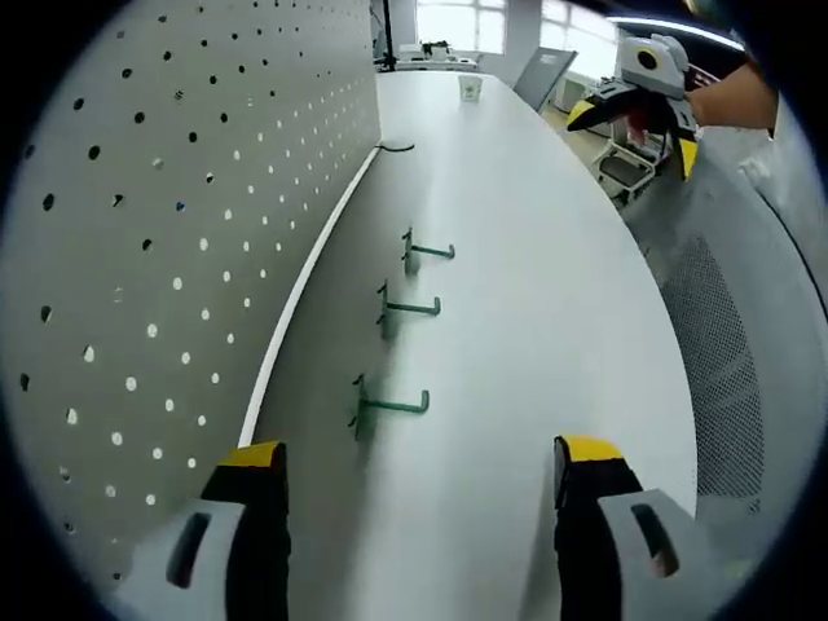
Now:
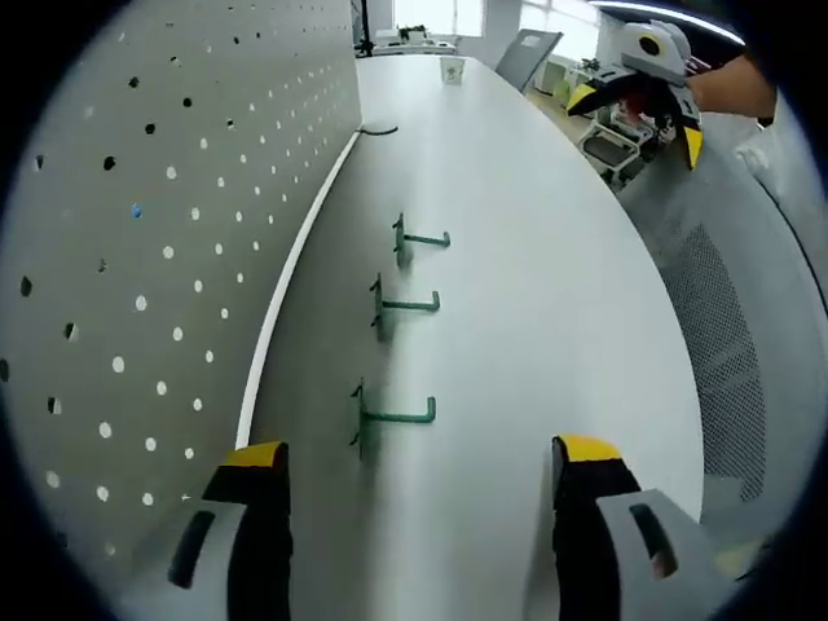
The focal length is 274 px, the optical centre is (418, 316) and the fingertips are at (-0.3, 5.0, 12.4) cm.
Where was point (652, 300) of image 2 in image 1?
[649, 313]
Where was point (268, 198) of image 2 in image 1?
[290, 206]
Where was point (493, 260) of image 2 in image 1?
[494, 271]
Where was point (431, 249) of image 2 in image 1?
[436, 259]
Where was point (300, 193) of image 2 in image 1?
[320, 204]
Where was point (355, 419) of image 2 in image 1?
[355, 404]
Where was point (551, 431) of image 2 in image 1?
[552, 432]
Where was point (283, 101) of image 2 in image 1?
[307, 119]
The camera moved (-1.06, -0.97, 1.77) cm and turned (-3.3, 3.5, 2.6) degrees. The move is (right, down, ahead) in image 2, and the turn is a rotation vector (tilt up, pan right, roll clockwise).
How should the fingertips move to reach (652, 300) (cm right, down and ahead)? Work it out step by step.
Match in image 1: (649, 313)
Lens distortion: too large to triangulate
Depth ≈ 18.6 cm
Right of the camera ≈ 22.0 cm
Down from the camera ≈ -1.5 cm
Offset = (right, down, depth) - fingertips = (22.0, -1.5, 18.6) - (-0.3, 5.0, 12.4) = (22.3, -6.5, 6.2) cm
Would the fingertips close on that exact spot? no
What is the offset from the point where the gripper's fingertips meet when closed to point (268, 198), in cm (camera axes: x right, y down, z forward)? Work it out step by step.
Match in image 1: (290, 206)
Lens distortion: too large to triangulate
Depth ≈ 15.4 cm
Right of the camera ≈ -10.2 cm
Down from the camera ≈ -8.1 cm
Offset = (right, down, depth) - fingertips = (-10.2, -8.1, 15.4) - (-0.3, 5.0, 12.4) = (-9.9, -13.1, 3.0) cm
Would the fingertips close on that exact spot? no
